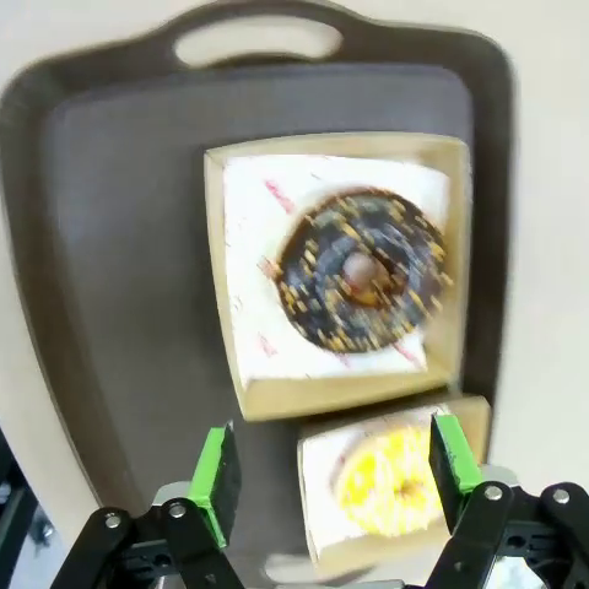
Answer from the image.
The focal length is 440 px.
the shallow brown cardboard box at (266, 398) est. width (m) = 0.142
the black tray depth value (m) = 0.204
